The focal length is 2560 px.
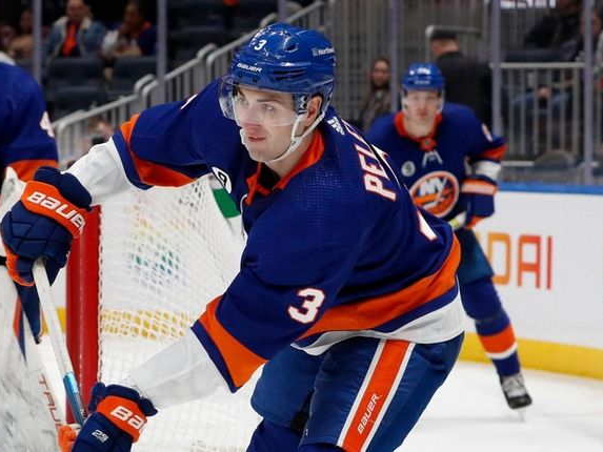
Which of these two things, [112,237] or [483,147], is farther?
[483,147]

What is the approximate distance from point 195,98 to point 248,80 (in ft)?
2.53

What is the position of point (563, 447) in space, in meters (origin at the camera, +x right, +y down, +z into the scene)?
(0.85, 0.72, 8.27)

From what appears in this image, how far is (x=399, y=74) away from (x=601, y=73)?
1381 millimetres

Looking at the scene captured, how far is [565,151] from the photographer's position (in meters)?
11.3

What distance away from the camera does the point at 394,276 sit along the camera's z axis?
4349 mm

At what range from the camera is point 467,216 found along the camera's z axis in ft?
29.6

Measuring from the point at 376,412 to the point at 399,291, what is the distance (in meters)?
0.21

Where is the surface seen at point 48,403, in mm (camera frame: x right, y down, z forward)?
(-582, 409, 5885)

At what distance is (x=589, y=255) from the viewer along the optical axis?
34.2 feet

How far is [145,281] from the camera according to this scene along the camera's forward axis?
687 centimetres

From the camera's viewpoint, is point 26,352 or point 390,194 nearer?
point 390,194

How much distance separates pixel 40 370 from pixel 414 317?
174 centimetres

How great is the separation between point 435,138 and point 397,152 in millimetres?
144

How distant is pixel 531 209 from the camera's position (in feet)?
35.5

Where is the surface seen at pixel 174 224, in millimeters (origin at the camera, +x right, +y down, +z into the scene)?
(-350, -4, 7015)

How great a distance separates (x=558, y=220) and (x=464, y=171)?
5.30 feet

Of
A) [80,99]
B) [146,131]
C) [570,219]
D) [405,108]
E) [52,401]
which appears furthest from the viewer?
[80,99]

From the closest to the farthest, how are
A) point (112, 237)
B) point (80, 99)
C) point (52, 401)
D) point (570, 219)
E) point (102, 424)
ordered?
1. point (102, 424)
2. point (52, 401)
3. point (112, 237)
4. point (570, 219)
5. point (80, 99)

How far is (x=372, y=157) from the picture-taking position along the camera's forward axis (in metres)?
4.24

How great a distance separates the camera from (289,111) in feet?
13.0

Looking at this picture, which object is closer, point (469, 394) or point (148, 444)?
point (148, 444)

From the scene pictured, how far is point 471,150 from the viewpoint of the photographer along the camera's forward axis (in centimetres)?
912
